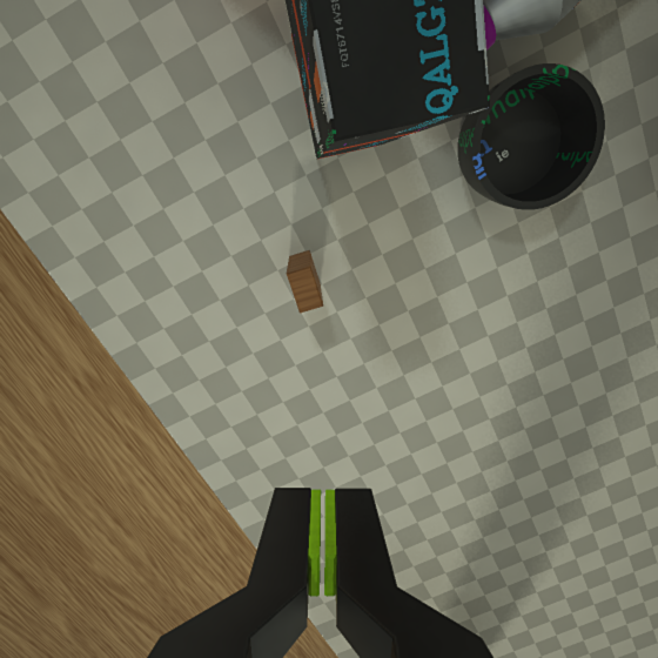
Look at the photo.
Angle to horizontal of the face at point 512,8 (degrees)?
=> 42°
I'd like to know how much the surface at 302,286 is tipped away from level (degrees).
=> 0°
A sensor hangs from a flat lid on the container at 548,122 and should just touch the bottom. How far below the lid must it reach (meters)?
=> 0.031 metres
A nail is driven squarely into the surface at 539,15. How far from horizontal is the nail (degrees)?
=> 29°
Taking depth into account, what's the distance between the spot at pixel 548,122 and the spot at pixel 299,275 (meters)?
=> 0.182 metres
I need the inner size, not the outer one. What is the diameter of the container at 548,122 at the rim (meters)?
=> 0.065 metres
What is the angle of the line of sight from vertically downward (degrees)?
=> 20°
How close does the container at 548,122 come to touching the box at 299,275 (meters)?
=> 0.106 metres
